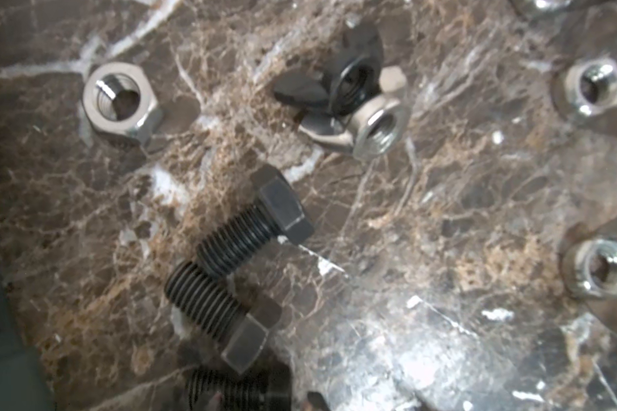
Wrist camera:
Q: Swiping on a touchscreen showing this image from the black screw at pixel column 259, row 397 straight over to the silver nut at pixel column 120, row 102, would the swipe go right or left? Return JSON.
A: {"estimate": "left"}
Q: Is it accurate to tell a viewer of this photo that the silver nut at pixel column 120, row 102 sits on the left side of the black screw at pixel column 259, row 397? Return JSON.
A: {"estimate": "yes"}
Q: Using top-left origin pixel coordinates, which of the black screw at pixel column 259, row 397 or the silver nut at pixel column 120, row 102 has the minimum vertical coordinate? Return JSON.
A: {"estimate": "the silver nut"}
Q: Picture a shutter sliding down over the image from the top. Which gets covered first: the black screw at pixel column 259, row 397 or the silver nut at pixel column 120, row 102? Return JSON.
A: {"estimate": "the silver nut"}
